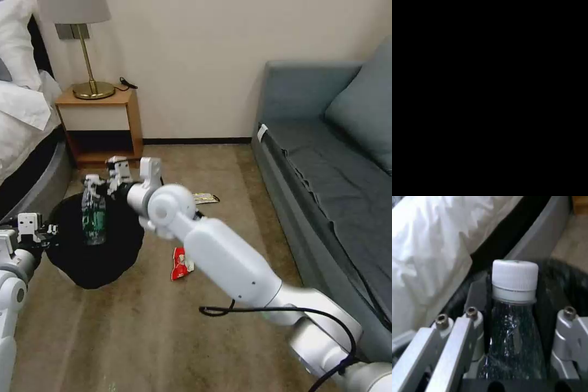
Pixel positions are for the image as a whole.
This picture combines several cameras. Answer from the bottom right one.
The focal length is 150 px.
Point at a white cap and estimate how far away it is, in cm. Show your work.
Position in the image: (515, 277)
Endpoints: (491, 279), (536, 283)
Size in pixels = √((536 - 491)² + (283 - 279)²) = 45 px
Physical size ≈ 3.5 cm
Depth = focal length × physical size / size in pixels = 150 × 3.5 / 45 = 11.7 cm
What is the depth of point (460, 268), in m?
0.558
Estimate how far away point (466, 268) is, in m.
0.579
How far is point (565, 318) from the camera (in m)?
0.081
